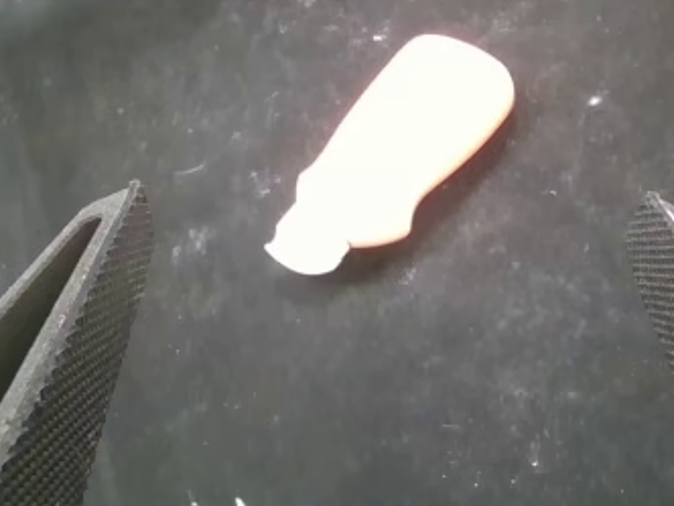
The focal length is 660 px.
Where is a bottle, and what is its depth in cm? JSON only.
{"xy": [433, 106], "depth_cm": 26.8}
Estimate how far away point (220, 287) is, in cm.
28.7
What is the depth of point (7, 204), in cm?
36.6
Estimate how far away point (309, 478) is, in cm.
23.1
